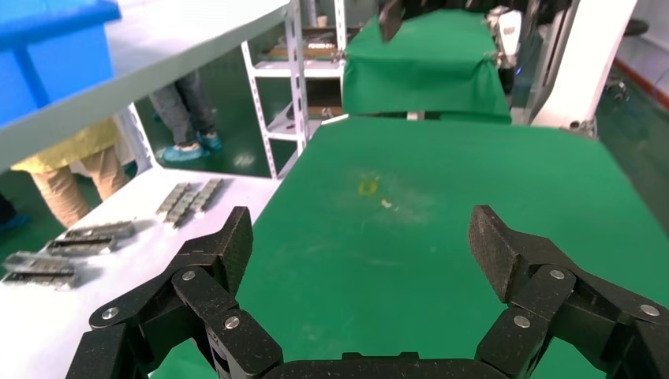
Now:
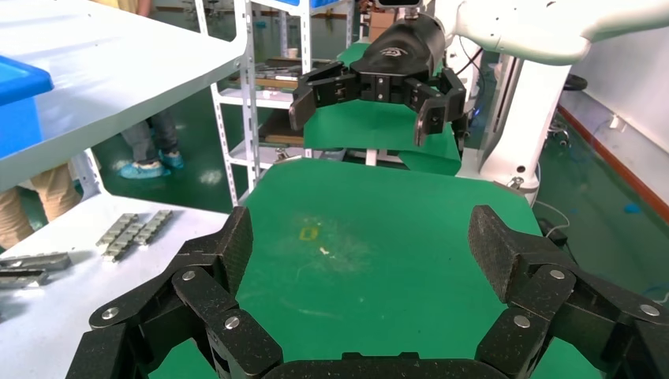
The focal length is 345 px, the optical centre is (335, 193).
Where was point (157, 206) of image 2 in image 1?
[208, 176]
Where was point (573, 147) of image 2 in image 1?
[631, 100]
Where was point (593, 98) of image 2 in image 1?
[655, 43]
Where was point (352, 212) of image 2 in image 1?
[409, 166]
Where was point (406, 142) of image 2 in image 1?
[451, 101]
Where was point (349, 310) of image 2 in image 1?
[421, 259]
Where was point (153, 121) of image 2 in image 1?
[190, 104]
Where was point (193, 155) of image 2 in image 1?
[229, 135]
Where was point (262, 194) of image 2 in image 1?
[313, 154]
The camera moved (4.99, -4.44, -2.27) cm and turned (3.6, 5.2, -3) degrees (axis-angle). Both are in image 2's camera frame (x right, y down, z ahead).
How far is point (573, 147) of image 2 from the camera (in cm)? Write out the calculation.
Match in image 1: (631, 100)
Lens distortion: small
Corrected for the turn = (631, 100) rotated by (-3.6, -5.2, 3) degrees = (581, 142)
Disparity in x = 581 - 573 = 8 px, too small to triangulate
Depth by eye ≈ 337.5 cm
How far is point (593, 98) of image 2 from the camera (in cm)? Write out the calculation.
Match in image 1: (655, 43)
Lens distortion: small
Corrected for the turn = (655, 43) rotated by (-3.6, -5.2, 3) degrees = (601, 92)
Disparity in x = 601 - 593 = 8 px, too small to triangulate
Depth by eye ≈ 346.5 cm
